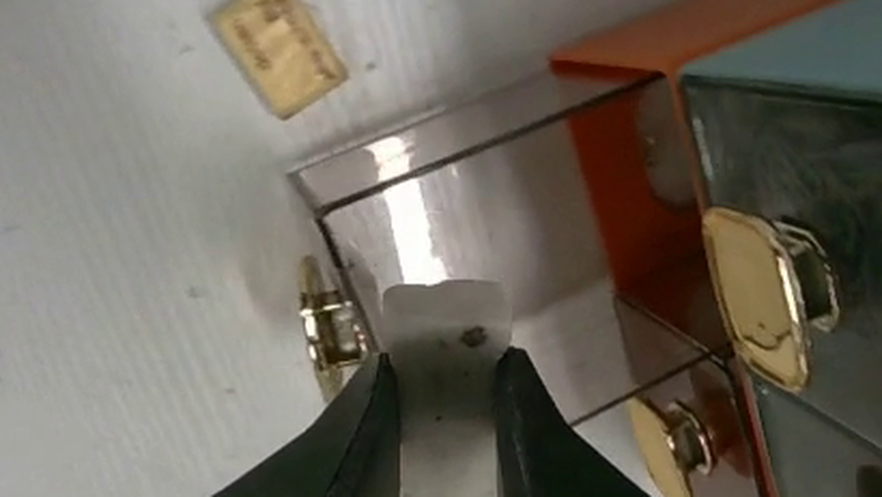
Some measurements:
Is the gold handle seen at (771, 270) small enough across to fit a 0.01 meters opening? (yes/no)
No
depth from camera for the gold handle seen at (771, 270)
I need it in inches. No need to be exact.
6 inches
